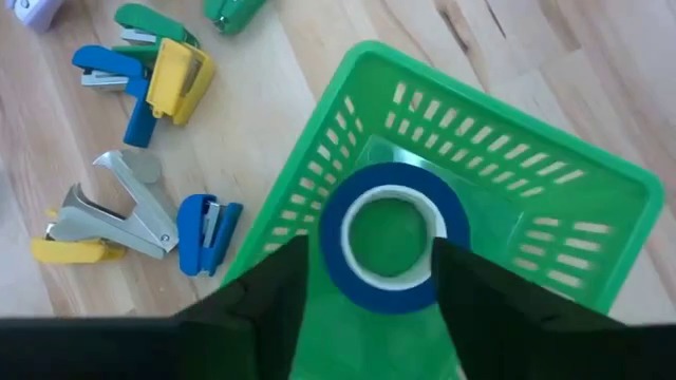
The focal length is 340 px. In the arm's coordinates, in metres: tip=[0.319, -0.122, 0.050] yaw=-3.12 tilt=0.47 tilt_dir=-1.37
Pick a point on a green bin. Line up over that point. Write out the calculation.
Green bin: at (549, 211)
Where the gripper would land: (370, 241)
Offset right in the picture: about 0.074 m
Offset up in the picture: about 0.014 m
Picture right, in the arm's axes = (cos(yaw), sin(yaw)) = (cos(-3.12), sin(-3.12)) = (-1.000, -0.022)
Picture up, in the arm's axes = (-sin(yaw), cos(yaw)) = (0.022, -1.000)
Move = offset right * picture right + offset up * picture up = 0.074 * (-1.000, -0.022) + 0.014 * (0.022, -1.000) = (-0.074, -0.016) m
New position = tip + move = (0.319, -0.122) + (-0.074, -0.016) = (0.245, -0.138) m
Length of the move = sqrt((-0.074)^2 + (-0.016)^2) = 0.076 m
Lined up before the move (within 0.02 m)? 0.076 >= 0.02, so no
